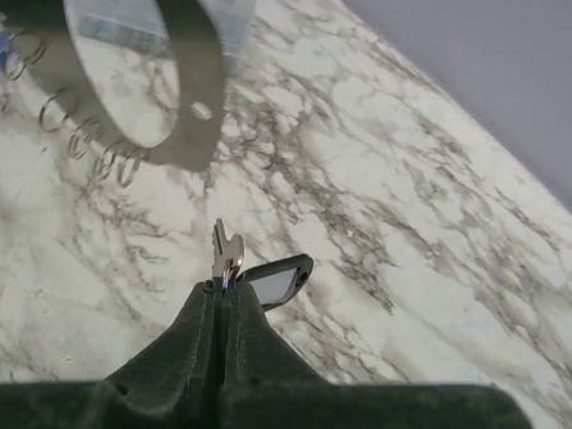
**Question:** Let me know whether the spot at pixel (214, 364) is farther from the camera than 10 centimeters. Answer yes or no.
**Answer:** no

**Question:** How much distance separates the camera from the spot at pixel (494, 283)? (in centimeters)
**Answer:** roughly 52.4 centimeters

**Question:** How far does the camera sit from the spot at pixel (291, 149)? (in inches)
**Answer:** roughly 22.1 inches

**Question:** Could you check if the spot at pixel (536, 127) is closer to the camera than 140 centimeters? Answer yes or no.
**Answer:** yes

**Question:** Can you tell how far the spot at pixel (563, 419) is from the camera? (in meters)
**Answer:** roughly 0.444 meters

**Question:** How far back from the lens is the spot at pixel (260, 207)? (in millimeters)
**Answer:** roughly 493 millimeters

